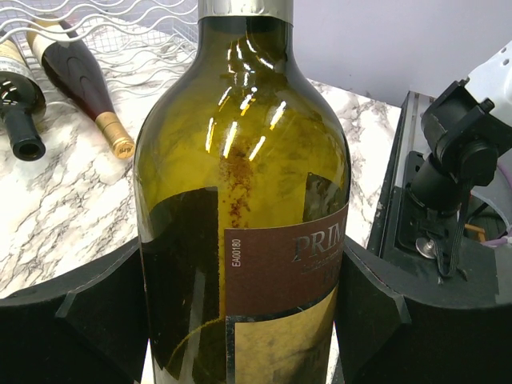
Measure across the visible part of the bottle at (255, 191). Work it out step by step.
Physical span ≈ 6.6 cm
Edge pixels: (134, 191), (349, 191)
Apparent span = 349 - 134 = 215 px
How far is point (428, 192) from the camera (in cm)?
38.6
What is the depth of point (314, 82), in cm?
63.0
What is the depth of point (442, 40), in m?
0.549
